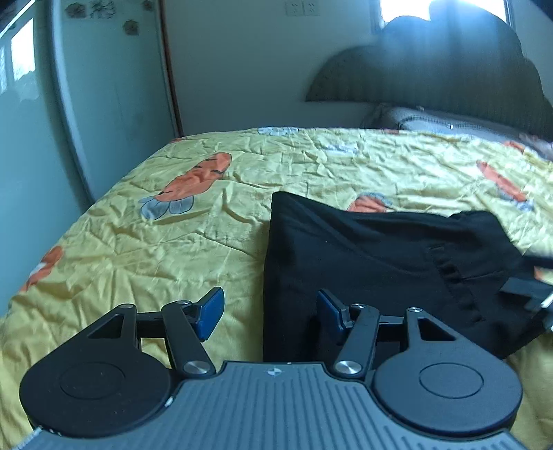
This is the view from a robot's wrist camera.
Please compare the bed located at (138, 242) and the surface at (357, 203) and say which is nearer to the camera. Between the bed located at (138, 242) and the surface at (357, 203), the one closer to the camera is the bed located at (138, 242).
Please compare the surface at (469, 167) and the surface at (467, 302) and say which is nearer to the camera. Between the surface at (469, 167) and the surface at (467, 302), the one closer to the camera is the surface at (467, 302).
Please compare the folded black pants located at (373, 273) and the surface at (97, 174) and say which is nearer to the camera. Between the folded black pants located at (373, 273) and the surface at (97, 174), the one closer to the camera is the folded black pants located at (373, 273).
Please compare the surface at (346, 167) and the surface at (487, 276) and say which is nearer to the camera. Between the surface at (346, 167) and the surface at (487, 276), the one closer to the camera is the surface at (487, 276).
